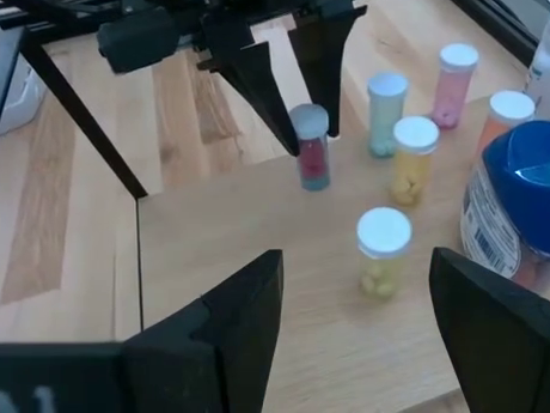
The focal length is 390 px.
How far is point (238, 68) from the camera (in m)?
0.22
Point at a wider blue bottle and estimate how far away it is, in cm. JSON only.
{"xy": [527, 216], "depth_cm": 17.3}
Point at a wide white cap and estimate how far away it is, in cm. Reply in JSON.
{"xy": [384, 228], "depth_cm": 19.3}
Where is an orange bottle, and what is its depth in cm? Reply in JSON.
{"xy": [512, 105], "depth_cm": 23.8}
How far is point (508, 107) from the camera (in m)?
0.24
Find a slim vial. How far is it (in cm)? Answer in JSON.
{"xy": [458, 55], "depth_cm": 27.2}
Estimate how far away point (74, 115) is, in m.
0.23
